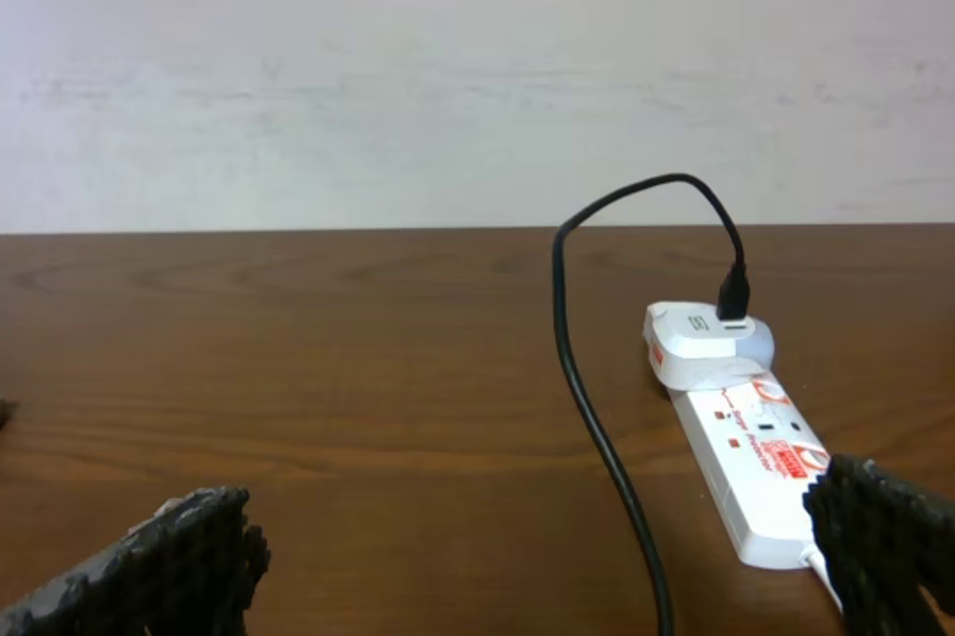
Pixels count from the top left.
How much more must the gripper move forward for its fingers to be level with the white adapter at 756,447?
Approx. 6.9 in.
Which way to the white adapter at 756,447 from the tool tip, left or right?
Right.
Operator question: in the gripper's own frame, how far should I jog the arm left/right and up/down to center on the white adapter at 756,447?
5.1 in right / 4.7 in down.
